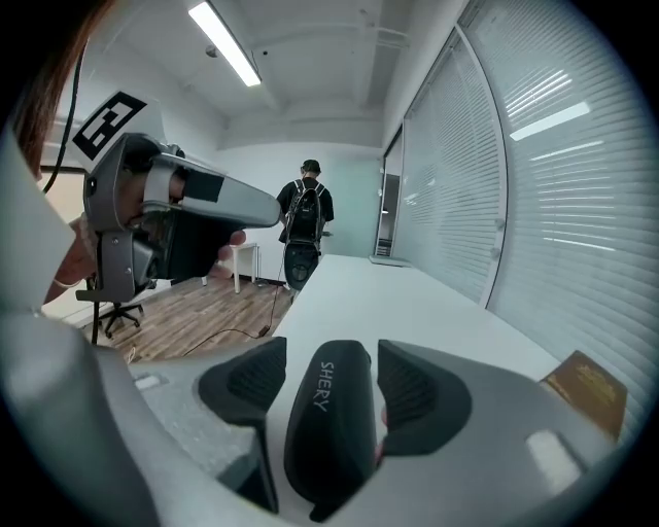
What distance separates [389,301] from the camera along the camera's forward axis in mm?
432

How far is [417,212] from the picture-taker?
3.414 ft

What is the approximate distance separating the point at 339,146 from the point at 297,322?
2.87m

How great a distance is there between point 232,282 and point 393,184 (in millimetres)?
3354

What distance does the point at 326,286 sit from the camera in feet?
1.64

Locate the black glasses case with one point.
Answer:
[327,422]

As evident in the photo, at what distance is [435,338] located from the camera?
26.5 centimetres

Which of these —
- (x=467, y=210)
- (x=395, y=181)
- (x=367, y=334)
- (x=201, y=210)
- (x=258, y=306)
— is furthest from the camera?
(x=395, y=181)

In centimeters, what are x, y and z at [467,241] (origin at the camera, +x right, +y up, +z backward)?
(58.5, 9.2, -53.6)

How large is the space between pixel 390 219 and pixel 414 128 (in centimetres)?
151.6

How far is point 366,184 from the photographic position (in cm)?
234.6

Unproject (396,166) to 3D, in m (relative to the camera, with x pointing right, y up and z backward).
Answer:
(1.035, 1.531, -2.122)

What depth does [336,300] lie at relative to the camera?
0.41m

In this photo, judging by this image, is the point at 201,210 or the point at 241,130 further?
the point at 241,130

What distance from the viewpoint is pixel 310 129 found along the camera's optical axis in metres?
2.24

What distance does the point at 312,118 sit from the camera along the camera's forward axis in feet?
7.24

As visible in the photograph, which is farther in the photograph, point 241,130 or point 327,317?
point 241,130

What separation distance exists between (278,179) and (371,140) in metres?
1.74
